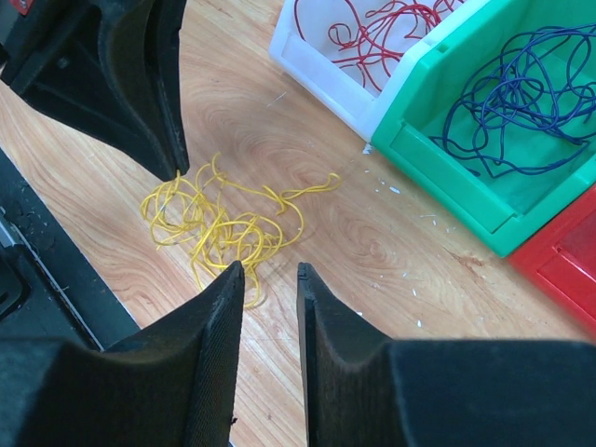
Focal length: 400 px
Prompt: I'm trying to figure out if the spot at 176,206 or the spot at 382,316 is closer to the camera. Which? Return JSON.
Response: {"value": "spot at 382,316"}

Prompt: depth from camera for the spot at 115,326
Report lengths in cm. Return JSON.
Response: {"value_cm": 31.8}

Prompt: What depth does the camera see the spot at 141,181 at (cm)? Return JSON.
Response: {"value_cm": 34.5}

Prompt: Measure the straight-line distance from the spot at 115,326 to the spot at 141,181. Report lengths in cm. Return JSON.
Response: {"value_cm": 12.3}

Prompt: Find the depth of the spot at 469,152. Report lengths in cm. Return JSON.
Response: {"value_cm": 30.1}

